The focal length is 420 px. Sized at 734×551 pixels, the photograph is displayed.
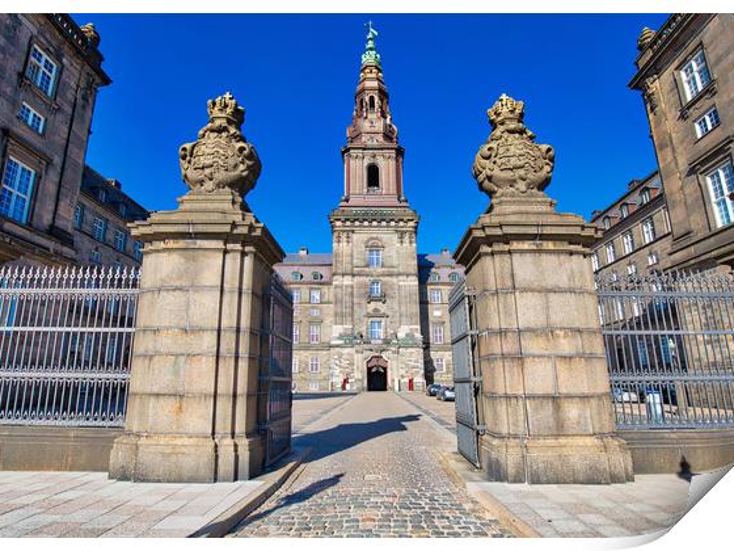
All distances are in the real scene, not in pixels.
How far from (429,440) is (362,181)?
136 ft

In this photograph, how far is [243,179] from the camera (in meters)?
7.34

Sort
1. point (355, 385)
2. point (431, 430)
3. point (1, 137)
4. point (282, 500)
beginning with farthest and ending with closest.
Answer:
point (355, 385)
point (1, 137)
point (431, 430)
point (282, 500)

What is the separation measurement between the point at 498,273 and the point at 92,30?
2618cm

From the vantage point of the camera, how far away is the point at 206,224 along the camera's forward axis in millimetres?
6664

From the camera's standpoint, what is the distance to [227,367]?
21.1ft

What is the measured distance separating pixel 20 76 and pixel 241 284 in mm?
18265

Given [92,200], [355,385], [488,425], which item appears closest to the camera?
[488,425]

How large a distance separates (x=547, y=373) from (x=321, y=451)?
5264mm

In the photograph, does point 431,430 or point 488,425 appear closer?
point 488,425

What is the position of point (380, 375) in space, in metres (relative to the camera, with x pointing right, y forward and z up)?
(1.48, 46.00, -10.89)

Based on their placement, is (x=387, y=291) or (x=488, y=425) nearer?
(x=488, y=425)

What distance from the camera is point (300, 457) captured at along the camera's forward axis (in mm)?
8200

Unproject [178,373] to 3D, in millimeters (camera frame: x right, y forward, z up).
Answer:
(-2839, 6335, -1471)

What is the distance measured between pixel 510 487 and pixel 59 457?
22.1 ft

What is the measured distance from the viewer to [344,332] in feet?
150

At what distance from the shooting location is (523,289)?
6562mm

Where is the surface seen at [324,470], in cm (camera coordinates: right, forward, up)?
(-76, 752, -346)

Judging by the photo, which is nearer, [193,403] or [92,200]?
[193,403]

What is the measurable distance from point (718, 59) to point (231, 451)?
2016cm

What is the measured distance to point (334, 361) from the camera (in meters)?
45.0

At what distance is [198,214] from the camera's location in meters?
6.75

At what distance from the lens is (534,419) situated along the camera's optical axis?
6.20 meters
